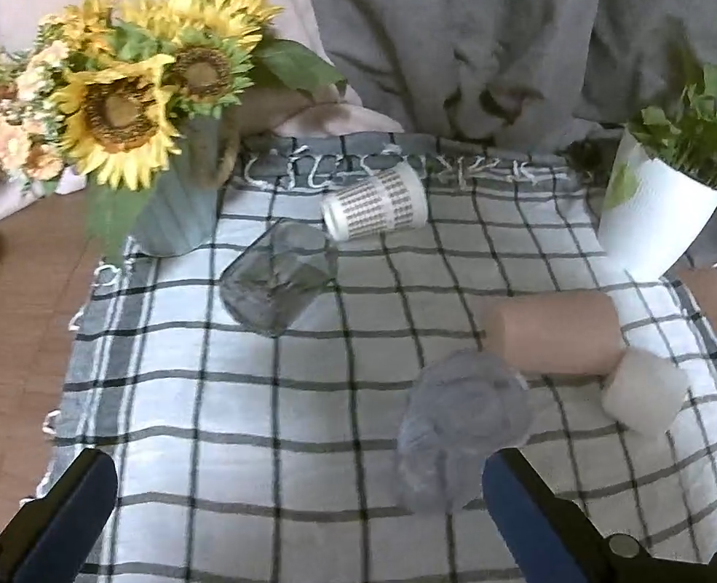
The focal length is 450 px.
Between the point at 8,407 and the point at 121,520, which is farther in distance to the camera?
the point at 8,407

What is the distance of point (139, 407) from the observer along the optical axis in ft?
1.050

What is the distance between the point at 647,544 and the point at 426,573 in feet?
0.638

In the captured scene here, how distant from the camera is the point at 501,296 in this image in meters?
0.436

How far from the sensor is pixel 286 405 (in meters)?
0.336

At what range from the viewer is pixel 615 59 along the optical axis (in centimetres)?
46.5

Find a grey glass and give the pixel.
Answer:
(279, 286)

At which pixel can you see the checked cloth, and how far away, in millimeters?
(276, 530), 270 millimeters

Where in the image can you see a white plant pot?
(658, 220)

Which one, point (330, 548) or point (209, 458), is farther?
point (209, 458)

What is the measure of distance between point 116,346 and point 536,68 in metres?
0.528

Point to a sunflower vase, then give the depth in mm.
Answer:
[174, 195], 379 mm

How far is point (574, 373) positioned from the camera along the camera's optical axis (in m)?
0.353

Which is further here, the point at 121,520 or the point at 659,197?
the point at 659,197

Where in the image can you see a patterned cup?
(374, 204)

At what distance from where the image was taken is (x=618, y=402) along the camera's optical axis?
32.2 cm

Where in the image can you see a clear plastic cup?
[461, 431]

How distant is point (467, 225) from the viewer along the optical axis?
20.03 inches

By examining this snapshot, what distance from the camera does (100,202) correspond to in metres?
0.306

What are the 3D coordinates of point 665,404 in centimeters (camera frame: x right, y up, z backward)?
(25.6, -8.4, -29.6)

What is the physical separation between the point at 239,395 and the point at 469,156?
1.367ft

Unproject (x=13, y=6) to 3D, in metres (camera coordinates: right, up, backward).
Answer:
(-0.351, 0.324, -0.299)

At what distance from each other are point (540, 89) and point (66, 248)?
23.39 inches
